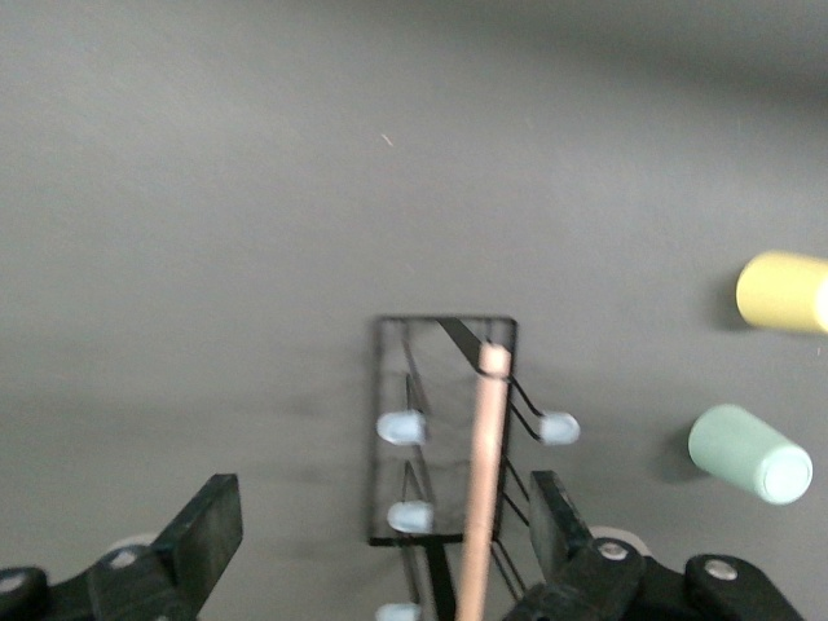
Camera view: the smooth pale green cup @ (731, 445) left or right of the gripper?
Right.
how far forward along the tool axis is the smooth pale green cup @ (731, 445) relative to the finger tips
300 millimeters.
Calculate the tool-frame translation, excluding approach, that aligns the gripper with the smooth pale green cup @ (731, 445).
Right by 306 millimeters, then down by 87 millimeters.
